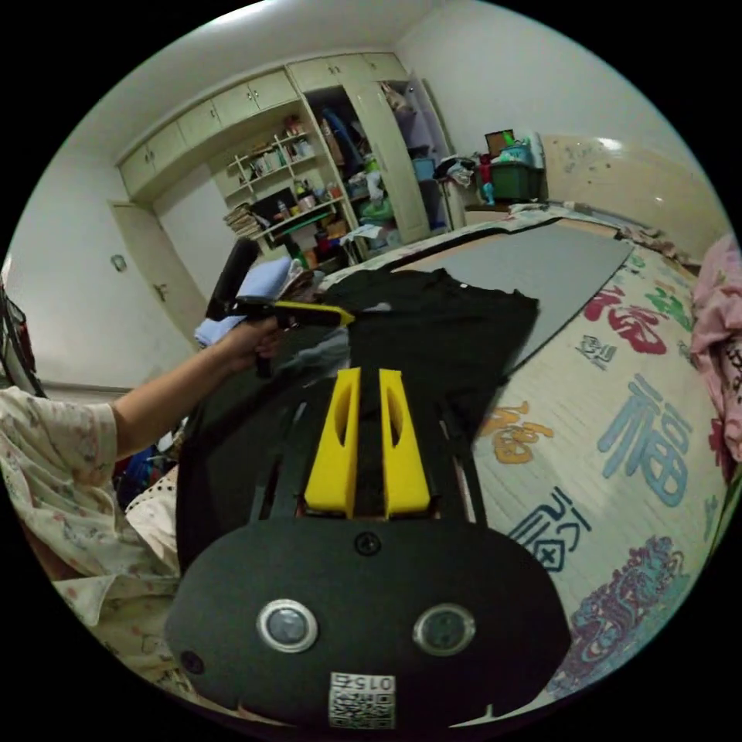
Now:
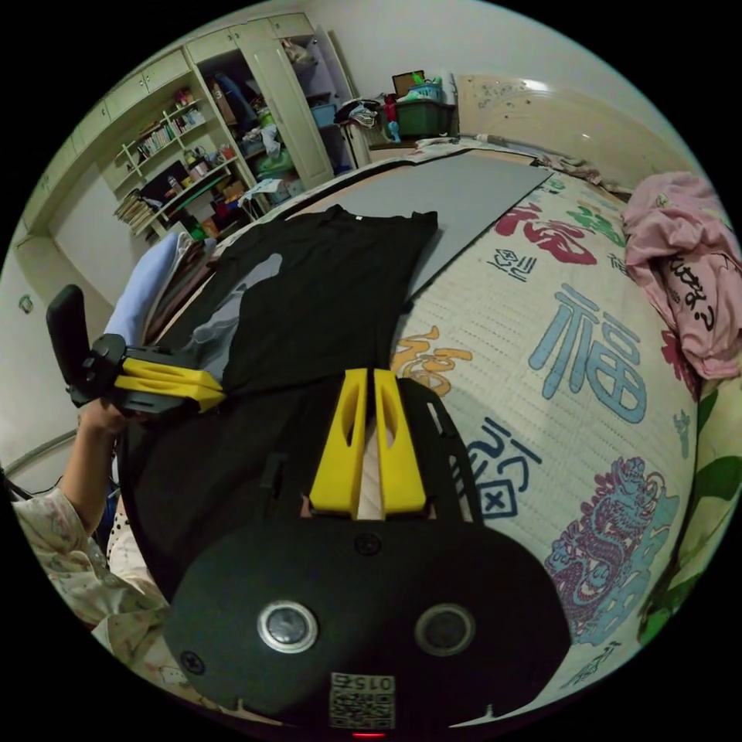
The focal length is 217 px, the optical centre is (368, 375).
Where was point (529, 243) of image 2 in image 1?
[612, 330]
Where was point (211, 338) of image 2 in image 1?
[317, 364]
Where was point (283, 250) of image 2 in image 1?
[390, 302]
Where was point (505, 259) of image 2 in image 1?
[590, 346]
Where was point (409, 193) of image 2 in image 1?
[507, 266]
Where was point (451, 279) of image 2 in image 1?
[543, 360]
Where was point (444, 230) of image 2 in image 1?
[539, 311]
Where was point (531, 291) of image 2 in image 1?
[609, 379]
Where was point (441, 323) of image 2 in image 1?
[531, 400]
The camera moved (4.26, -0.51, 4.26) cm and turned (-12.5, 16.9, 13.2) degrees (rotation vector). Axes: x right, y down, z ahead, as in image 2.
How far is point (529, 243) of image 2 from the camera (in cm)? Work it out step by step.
Match in image 1: (612, 330)
Lens distortion: too large to triangulate
Estimated depth ≈ 25.1 cm
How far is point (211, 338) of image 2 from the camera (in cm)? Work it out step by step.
Match in image 1: (317, 364)
Lens distortion: too large to triangulate
Estimated depth ≈ 29.9 cm
